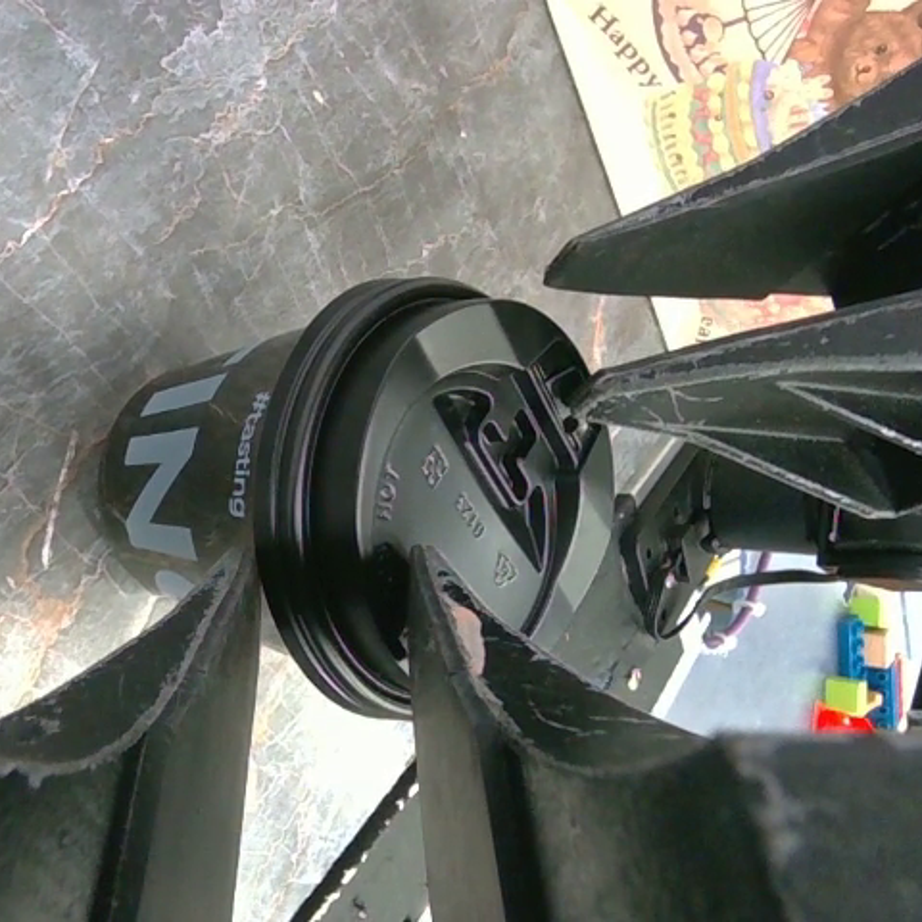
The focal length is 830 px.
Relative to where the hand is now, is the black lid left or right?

right

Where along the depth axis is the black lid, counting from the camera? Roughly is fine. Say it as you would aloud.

fifteen centimetres

